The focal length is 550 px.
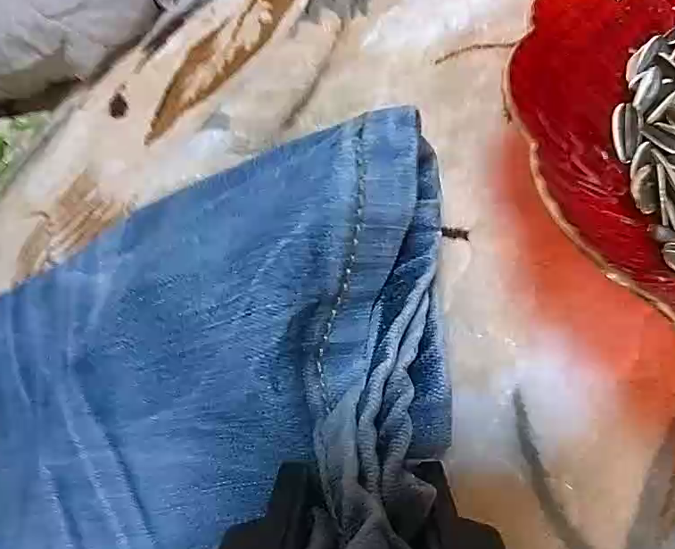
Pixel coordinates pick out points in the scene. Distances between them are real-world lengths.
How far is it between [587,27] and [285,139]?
14.0 centimetres

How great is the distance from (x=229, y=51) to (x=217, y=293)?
29.1 centimetres

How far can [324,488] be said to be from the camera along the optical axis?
103 millimetres

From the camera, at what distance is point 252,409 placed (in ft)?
0.40

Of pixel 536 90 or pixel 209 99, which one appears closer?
pixel 536 90

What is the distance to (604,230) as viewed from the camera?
11.5cm

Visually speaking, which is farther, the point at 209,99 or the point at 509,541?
the point at 209,99

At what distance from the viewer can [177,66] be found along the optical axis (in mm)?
396

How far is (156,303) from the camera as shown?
143mm

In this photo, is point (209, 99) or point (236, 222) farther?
point (209, 99)

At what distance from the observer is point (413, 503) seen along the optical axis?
0.10 metres

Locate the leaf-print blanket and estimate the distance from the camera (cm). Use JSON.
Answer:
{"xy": [568, 462], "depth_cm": 11.8}

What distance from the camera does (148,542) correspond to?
12.6cm

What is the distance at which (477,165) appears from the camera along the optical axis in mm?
188

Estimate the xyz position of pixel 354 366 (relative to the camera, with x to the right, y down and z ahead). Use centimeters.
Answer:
(0.4, 2.0, 11.7)

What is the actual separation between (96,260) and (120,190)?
146 mm

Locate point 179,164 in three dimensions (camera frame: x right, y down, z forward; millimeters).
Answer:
(-68, -48, 227)

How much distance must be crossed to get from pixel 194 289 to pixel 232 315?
0.02m
